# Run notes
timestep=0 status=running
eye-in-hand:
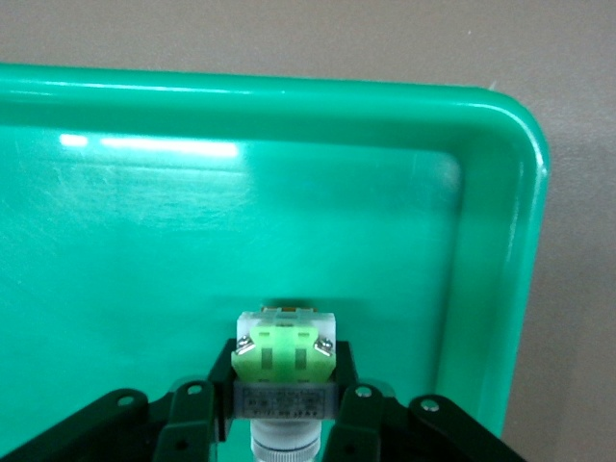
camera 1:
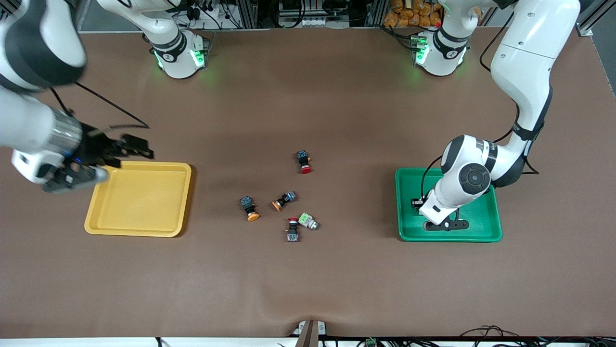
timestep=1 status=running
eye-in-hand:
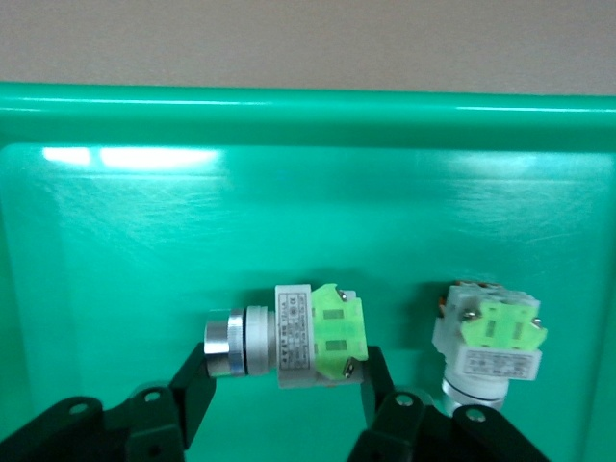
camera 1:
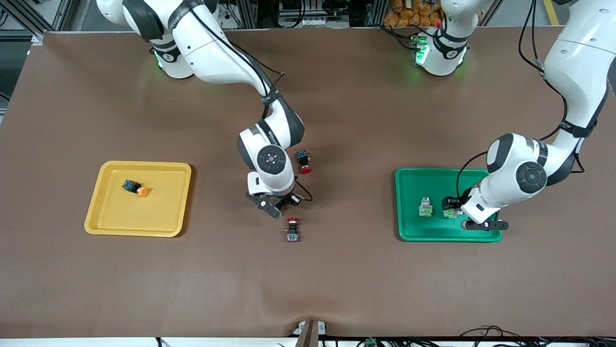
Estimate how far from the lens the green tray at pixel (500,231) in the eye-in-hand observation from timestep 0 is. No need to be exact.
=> The green tray at pixel (500,231) in the eye-in-hand observation from timestep 0 sits about 14 cm away.
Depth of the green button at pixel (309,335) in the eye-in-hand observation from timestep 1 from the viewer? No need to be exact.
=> Estimated at 14 cm.
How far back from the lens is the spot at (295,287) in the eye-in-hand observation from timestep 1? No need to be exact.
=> Estimated at 15 cm.
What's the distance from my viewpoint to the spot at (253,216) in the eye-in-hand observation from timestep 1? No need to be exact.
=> It's about 17 cm away.
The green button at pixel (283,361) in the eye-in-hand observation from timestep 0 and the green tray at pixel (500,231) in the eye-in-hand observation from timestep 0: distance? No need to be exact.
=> About 9 cm, straight-line.
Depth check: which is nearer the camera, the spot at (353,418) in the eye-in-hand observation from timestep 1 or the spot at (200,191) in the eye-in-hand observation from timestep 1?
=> The spot at (200,191) in the eye-in-hand observation from timestep 1 is closest.
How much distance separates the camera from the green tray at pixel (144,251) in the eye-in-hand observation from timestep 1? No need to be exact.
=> Roughly 17 cm.
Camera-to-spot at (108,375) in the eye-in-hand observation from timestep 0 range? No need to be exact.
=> Roughly 18 cm from the viewpoint.
